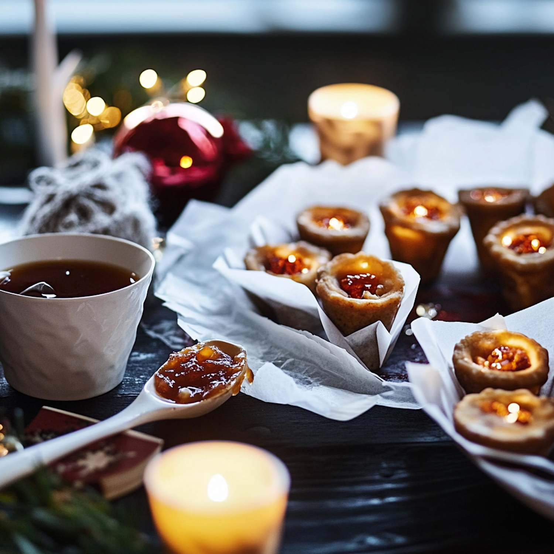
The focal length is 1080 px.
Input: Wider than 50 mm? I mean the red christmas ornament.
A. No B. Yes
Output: B
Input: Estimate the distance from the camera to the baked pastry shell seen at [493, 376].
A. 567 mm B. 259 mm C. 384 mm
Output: A
